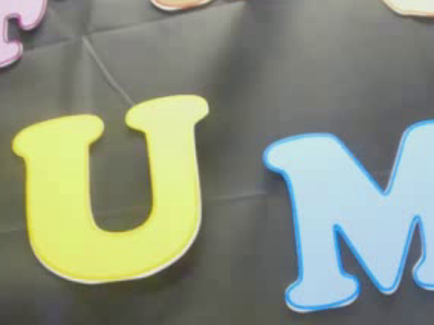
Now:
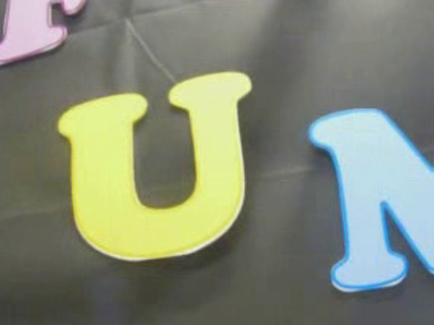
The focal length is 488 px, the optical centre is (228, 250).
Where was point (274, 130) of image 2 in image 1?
[229, 153]
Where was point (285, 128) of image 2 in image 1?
[240, 152]
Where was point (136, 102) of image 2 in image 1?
[93, 124]
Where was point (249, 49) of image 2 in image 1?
[206, 71]
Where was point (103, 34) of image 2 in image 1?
[59, 51]
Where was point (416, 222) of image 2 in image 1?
[367, 243]
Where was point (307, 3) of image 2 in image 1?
[266, 25]
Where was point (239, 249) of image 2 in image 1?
[194, 271]
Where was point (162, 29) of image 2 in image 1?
[120, 48]
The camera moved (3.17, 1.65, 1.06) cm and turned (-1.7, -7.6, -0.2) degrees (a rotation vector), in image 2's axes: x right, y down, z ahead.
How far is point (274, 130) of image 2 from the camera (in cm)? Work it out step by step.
In image 1: (229, 153)
Lens distortion: too large to triangulate
Estimated depth ~ 78.8 cm
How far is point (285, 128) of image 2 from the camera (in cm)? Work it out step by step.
In image 1: (240, 152)
Lens distortion: too large to triangulate
Estimated depth ~ 78.5 cm
